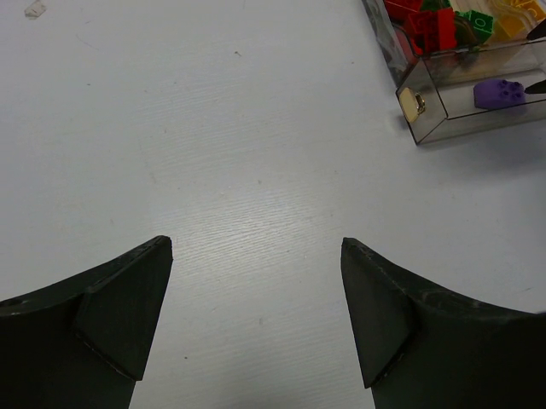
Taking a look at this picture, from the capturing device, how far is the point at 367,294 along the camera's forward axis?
0.11m

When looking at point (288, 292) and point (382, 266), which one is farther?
point (288, 292)

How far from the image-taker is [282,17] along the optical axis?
1.486 ft

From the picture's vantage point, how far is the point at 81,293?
3.25 inches

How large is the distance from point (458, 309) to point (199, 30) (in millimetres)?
466

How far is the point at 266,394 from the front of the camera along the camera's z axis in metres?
0.32

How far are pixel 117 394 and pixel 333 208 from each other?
0.31 metres

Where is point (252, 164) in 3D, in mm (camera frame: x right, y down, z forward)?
(-17, -51, 390)

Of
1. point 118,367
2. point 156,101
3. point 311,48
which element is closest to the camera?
point 118,367

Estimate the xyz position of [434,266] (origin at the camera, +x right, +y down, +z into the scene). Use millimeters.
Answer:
(188, 65, 372)

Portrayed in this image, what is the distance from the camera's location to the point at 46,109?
0.39 meters

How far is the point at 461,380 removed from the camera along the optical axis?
0.197 feet

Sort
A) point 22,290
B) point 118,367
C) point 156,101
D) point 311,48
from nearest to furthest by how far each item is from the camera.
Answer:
point 118,367 → point 22,290 → point 156,101 → point 311,48

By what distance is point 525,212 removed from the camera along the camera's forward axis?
398 mm

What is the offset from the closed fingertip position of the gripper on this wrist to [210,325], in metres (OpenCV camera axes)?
(-0.052, 0.103, 0.189)

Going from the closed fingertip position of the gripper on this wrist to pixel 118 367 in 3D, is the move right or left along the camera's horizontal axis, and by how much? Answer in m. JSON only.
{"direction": "left", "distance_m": 0.039}

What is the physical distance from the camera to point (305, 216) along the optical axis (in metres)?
0.38

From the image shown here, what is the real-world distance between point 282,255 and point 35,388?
30.3 centimetres

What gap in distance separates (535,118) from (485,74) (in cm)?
8.5

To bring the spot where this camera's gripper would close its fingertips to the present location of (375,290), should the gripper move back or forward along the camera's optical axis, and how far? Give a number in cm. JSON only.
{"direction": "back", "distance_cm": 4.9}

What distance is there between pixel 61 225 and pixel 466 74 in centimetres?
52.3

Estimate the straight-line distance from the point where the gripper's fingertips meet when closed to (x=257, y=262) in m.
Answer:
0.21

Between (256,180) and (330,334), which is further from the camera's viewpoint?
(256,180)

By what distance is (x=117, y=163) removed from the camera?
1.242 ft

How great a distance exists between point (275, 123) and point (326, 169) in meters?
0.08

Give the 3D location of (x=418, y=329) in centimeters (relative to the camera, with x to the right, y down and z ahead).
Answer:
(3.3, 2.7, 7.3)

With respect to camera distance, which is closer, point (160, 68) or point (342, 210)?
point (342, 210)
